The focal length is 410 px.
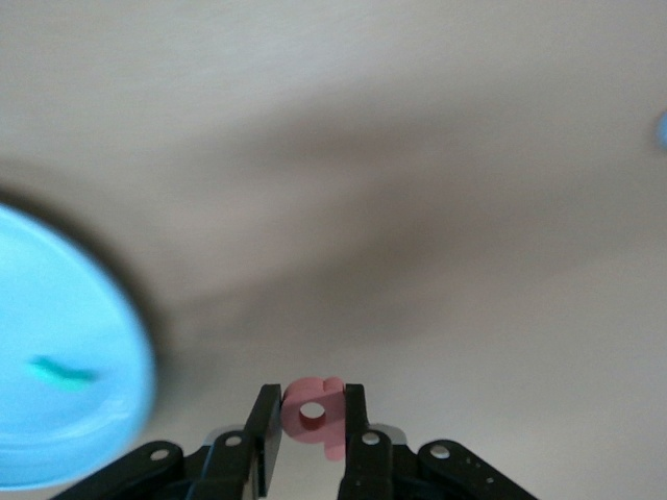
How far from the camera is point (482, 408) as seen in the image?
10.89 inches

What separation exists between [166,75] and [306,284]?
0.423ft

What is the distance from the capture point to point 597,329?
0.256 m

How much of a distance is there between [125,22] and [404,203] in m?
0.158

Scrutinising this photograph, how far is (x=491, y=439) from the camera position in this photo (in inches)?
11.32

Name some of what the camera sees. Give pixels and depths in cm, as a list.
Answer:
- blue plate [52,417]: 25.3 cm

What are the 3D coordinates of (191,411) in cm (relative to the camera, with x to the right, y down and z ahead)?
(-9.6, 10.4, 26.6)

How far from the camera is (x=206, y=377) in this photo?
0.256m

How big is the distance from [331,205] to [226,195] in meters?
0.056

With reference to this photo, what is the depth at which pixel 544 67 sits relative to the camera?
196 millimetres

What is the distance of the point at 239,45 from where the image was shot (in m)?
0.187

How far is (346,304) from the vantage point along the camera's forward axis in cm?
24.1

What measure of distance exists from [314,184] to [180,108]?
0.075m

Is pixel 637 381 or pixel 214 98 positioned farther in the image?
pixel 637 381

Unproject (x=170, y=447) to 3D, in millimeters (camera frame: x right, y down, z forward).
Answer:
(-47, 54, 112)

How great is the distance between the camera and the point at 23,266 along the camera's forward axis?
0.216 m

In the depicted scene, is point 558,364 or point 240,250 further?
point 558,364

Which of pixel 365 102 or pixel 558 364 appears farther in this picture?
pixel 558 364
